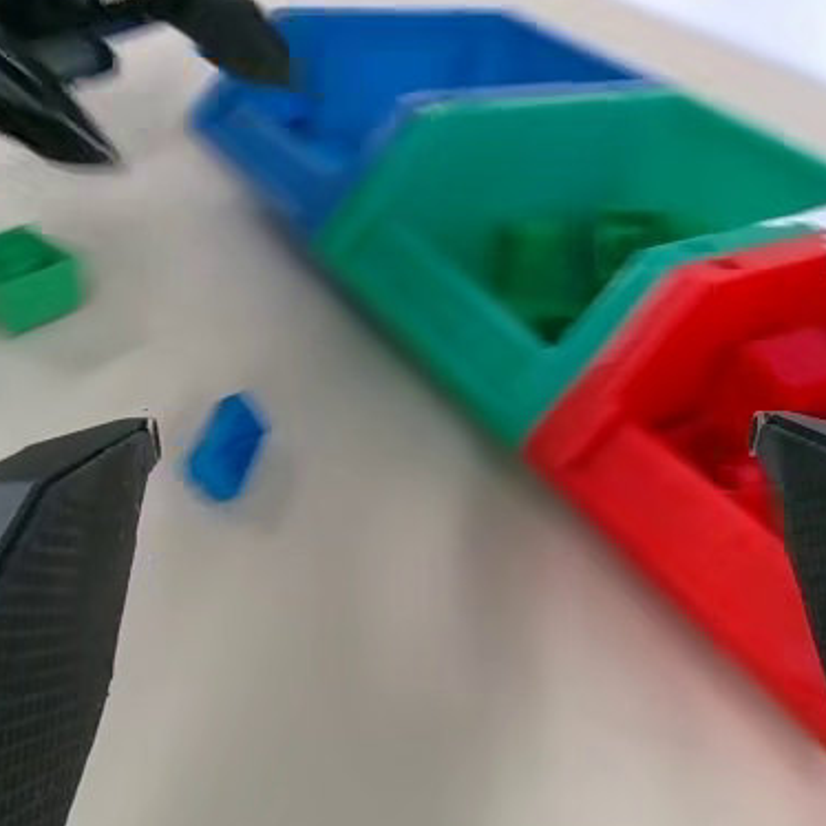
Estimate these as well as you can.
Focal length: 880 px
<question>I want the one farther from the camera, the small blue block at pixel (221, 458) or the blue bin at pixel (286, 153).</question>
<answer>the blue bin</answer>
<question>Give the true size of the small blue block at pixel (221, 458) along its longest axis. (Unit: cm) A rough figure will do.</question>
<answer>3 cm</answer>
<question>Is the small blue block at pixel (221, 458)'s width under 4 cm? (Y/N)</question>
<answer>Y</answer>
